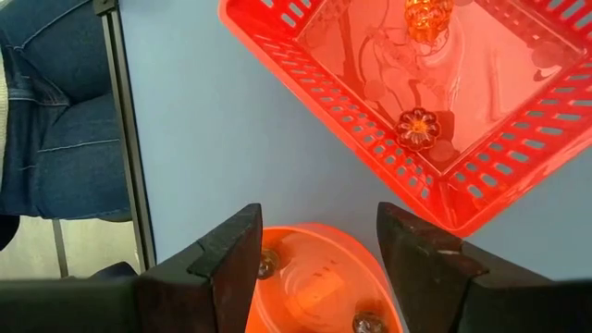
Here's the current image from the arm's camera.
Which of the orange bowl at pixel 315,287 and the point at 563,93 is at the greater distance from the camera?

the orange bowl at pixel 315,287

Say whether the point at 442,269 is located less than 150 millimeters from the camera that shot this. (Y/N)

Y

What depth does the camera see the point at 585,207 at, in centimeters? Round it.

14 centimeters

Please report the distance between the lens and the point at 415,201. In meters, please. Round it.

0.12 meters

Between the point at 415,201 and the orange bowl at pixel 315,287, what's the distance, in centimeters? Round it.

11 centimeters

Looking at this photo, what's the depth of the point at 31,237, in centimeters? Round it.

172 centimeters

